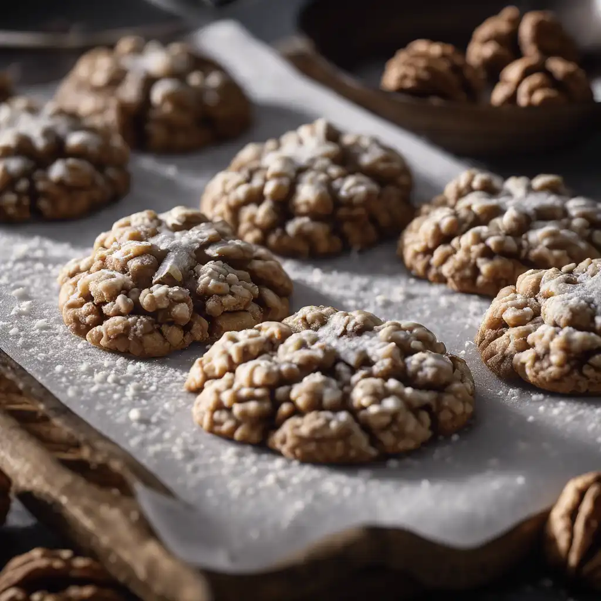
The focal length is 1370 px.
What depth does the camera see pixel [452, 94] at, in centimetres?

49.1

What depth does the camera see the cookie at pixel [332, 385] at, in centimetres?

34.8

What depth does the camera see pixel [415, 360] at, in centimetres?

35.5

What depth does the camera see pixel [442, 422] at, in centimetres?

34.9

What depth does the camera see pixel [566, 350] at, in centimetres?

36.0

